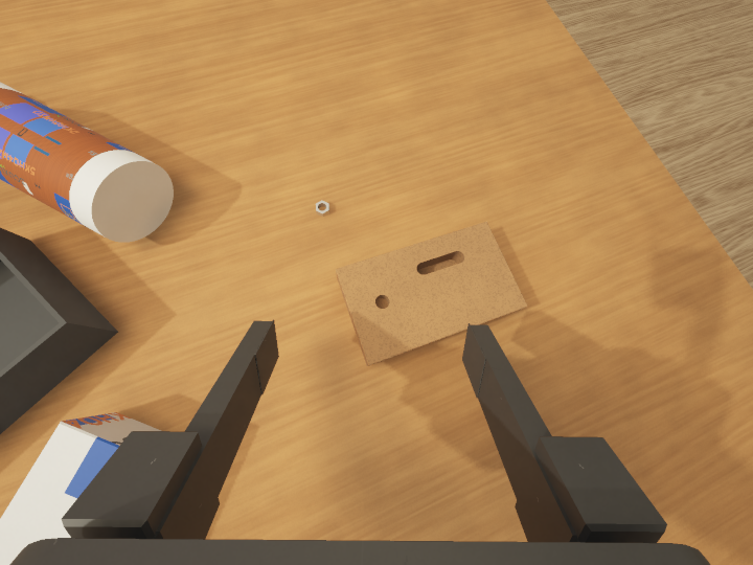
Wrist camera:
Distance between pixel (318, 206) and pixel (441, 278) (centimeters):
10.5
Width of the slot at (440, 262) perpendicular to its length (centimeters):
0.9
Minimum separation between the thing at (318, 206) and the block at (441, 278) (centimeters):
4.9
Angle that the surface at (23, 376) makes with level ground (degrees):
90
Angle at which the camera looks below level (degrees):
74
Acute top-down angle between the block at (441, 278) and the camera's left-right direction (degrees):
20
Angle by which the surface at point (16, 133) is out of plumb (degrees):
87
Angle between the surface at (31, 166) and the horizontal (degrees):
30
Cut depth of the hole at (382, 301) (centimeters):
0.9
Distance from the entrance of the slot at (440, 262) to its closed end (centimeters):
1.7
